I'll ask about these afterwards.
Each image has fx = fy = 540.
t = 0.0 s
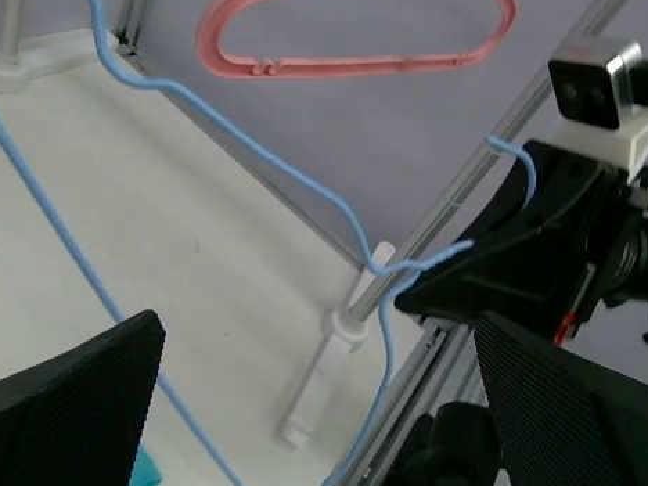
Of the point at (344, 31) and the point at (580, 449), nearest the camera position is the point at (580, 449).
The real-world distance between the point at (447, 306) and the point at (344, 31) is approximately 555 mm.
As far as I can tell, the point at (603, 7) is 401 mm from the camera.
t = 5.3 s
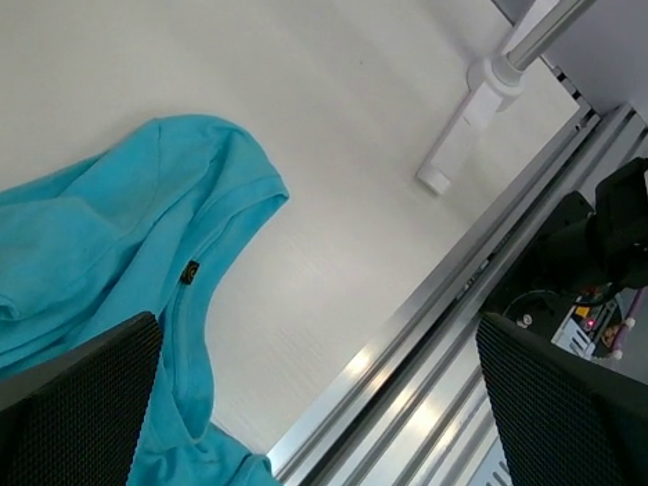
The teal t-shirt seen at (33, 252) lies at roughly 278 mm from the camera.
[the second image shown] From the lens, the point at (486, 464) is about 422 mm away.
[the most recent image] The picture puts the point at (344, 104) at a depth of 492 mm.
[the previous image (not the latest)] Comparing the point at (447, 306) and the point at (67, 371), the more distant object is the point at (447, 306).
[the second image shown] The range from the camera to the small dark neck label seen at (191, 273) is 359 mm.
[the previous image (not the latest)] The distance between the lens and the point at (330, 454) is 583 mm.
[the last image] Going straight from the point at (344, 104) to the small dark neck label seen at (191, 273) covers 224 mm.
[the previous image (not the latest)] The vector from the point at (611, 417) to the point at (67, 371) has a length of 93 mm.
